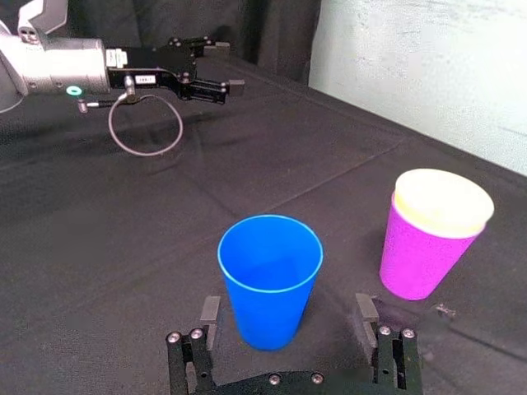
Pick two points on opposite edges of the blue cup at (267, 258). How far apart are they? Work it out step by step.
Real size: about 9.0 cm
Opposite edges: (240, 333), (284, 216)
Size in pixels = sqrt((284 - 240)^2 + (333 - 216)^2) = 125 px
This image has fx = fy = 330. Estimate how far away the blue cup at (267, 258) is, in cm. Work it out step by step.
Depth = focal length * real size / size in pixels = 330 * 9.0 / 125 = 23.8 cm
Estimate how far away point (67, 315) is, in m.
0.251
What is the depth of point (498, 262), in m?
0.300
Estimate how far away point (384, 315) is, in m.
0.255
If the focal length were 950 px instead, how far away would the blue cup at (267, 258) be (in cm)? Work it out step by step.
Depth = focal length * real size / size in pixels = 950 * 9.0 / 125 = 68.4 cm
